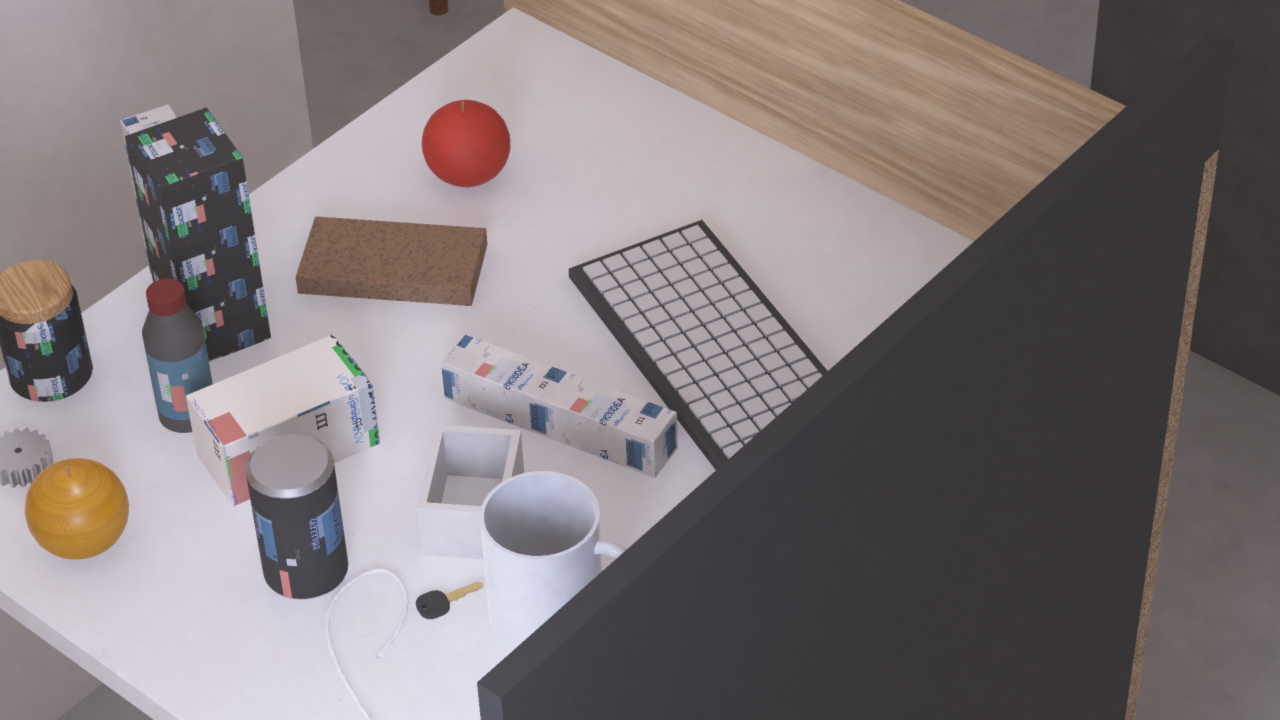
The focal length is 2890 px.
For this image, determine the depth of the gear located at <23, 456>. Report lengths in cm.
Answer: About 231 cm.
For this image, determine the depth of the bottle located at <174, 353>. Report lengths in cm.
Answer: About 229 cm.
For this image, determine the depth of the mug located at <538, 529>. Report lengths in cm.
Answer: About 220 cm.
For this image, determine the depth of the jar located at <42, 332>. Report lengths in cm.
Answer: About 232 cm.
